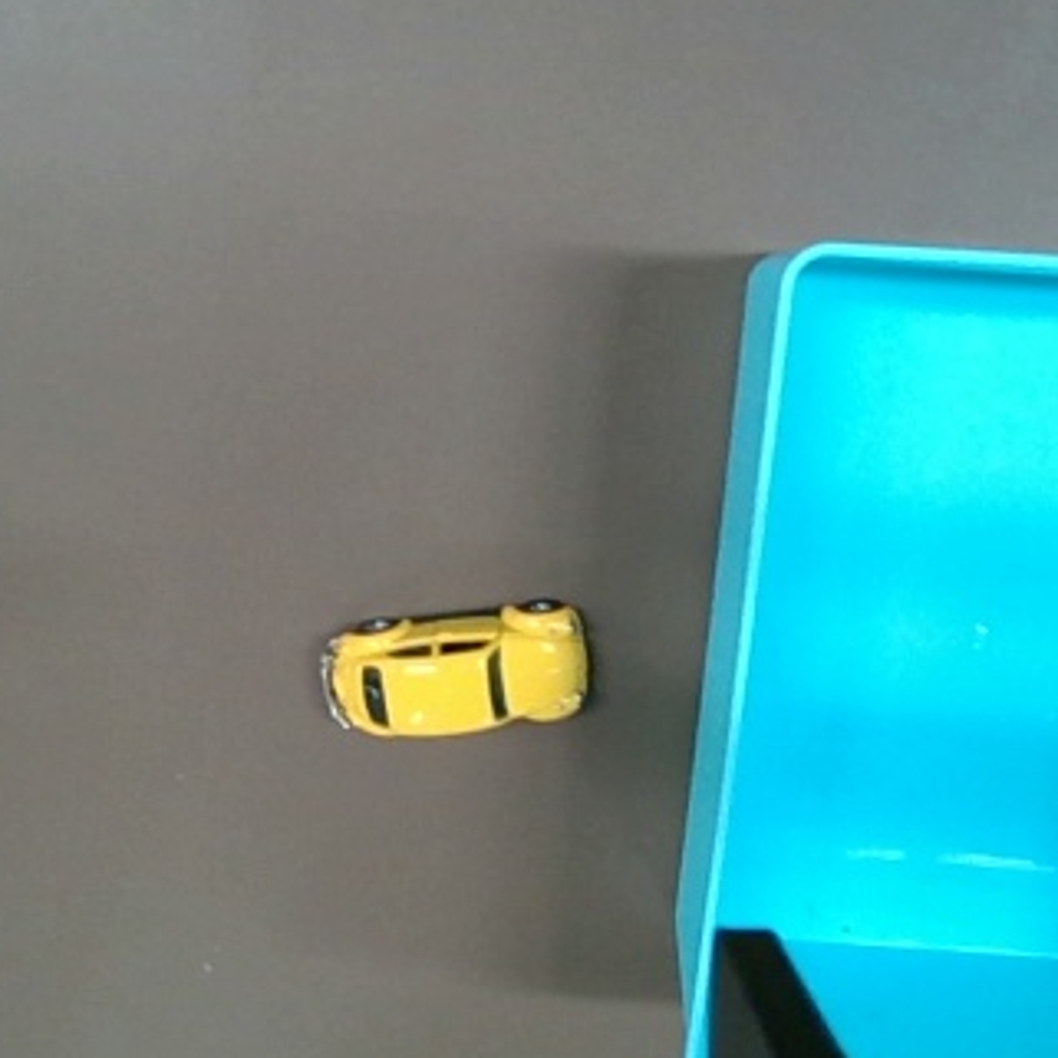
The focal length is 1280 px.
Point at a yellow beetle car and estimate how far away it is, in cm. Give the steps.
Location: (459, 670)
Edge pixels: (328, 690), (589, 657)
Apparent size = sqrt((589 - 328)^2 + (690 - 657)^2) = 263 px
Actual size ≈ 10.7 cm
Distance from the camera = focal length * actual size / apparent size = 1280 * 10.7 / 263 = 52.1 cm
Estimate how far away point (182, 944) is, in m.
0.576
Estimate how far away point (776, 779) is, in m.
0.544
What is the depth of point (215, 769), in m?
0.555
